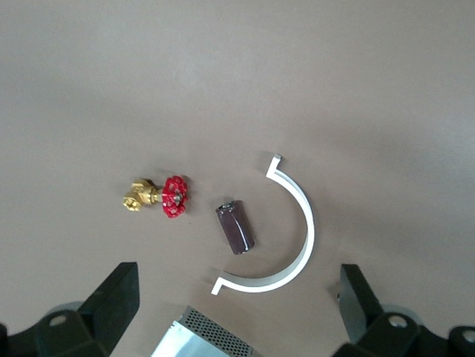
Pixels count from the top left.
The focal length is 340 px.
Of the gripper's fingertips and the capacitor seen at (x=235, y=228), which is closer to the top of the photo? The capacitor seen at (x=235, y=228).
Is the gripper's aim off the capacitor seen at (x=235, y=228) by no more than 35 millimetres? nope
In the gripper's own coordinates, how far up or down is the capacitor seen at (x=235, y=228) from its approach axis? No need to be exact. Down by 0.05 metres.
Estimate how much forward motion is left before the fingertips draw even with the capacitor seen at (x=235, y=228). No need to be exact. Approx. 0.26 metres.
